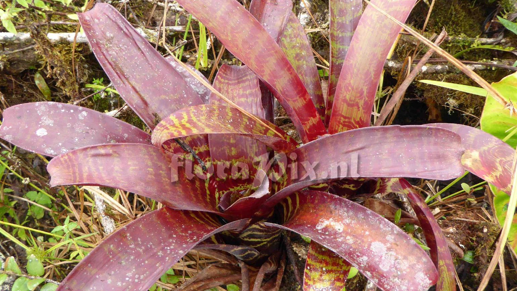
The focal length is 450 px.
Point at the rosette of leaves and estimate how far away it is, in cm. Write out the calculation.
Pixel: (258, 159)
Edges: (52, 183), (508, 147)
Size in pixels = sqrt((508 - 52)^2 + (183 - 147)^2) = 457 px
Actual size ≈ 43.9 cm
Distance = focal length * actual size / size in pixels = 450 * 43.9 / 457 = 43.2 cm
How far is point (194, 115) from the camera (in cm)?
37.8
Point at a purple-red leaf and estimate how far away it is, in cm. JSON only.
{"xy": [117, 278], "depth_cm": 38.1}
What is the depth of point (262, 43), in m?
0.437
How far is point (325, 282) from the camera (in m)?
0.403
